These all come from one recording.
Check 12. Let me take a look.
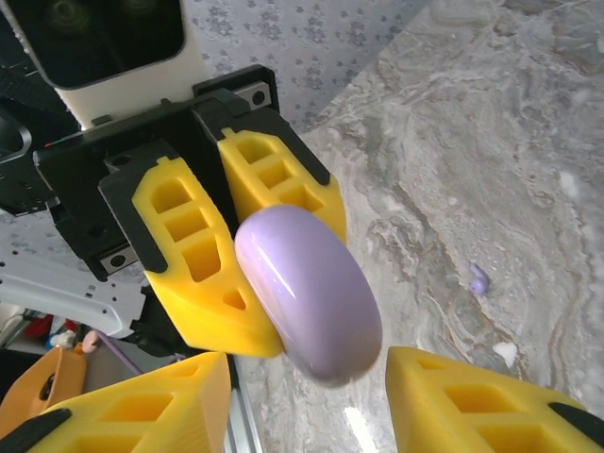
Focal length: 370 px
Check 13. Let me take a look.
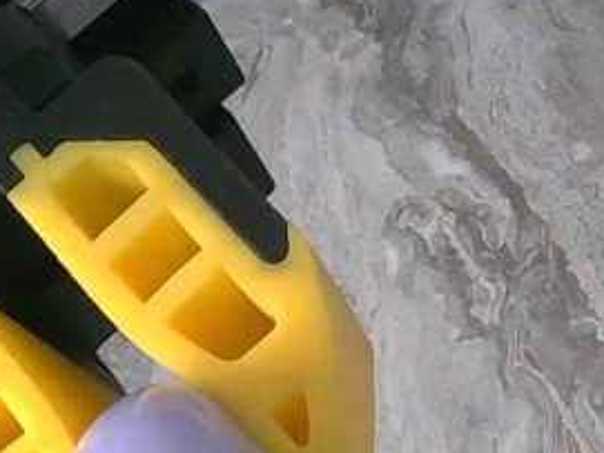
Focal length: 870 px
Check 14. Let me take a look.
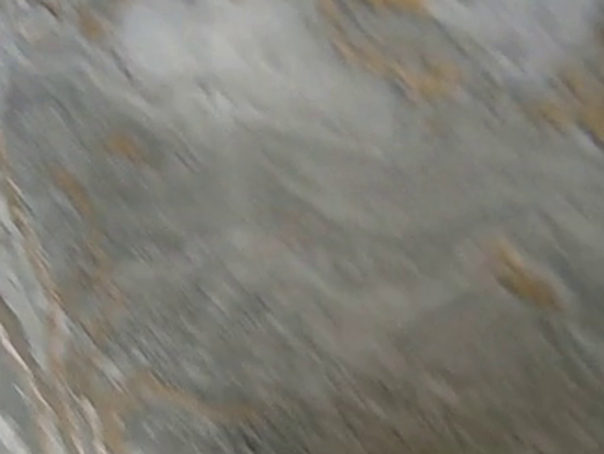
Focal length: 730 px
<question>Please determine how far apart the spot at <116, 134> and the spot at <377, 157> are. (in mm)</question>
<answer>37 millimetres.</answer>
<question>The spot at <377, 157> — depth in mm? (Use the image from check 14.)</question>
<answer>81 millimetres.</answer>
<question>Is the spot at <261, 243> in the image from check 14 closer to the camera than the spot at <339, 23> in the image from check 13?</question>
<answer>Yes.</answer>
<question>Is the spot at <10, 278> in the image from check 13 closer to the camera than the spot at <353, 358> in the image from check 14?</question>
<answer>No.</answer>
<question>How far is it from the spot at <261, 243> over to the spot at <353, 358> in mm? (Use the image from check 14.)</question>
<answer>18 millimetres.</answer>
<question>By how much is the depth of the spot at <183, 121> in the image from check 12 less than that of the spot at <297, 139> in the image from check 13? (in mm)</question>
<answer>444 millimetres.</answer>
